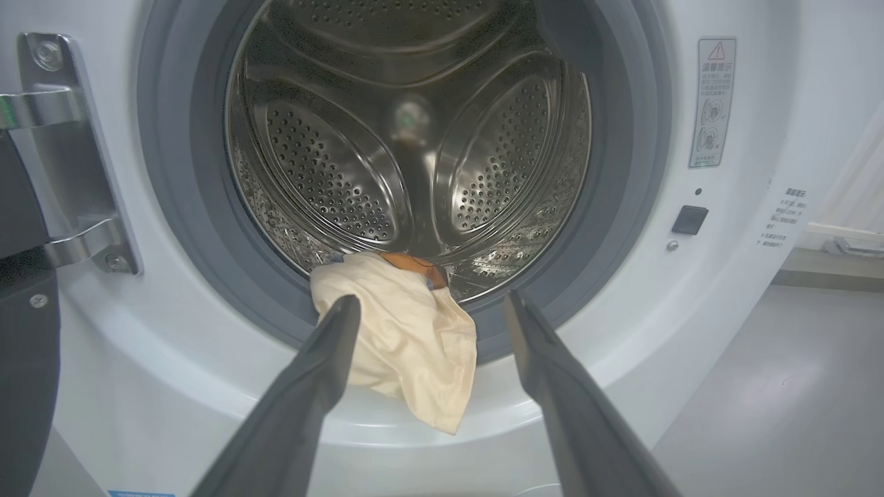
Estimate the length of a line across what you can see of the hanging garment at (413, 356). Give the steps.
True size ≈ 18.1 cm
Edges: (367, 252), (446, 432)
Apparent size = √((446 - 367)² + (432 - 252)²) = 197 px
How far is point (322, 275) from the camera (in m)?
0.307
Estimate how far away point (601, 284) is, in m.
0.277
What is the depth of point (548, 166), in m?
0.594
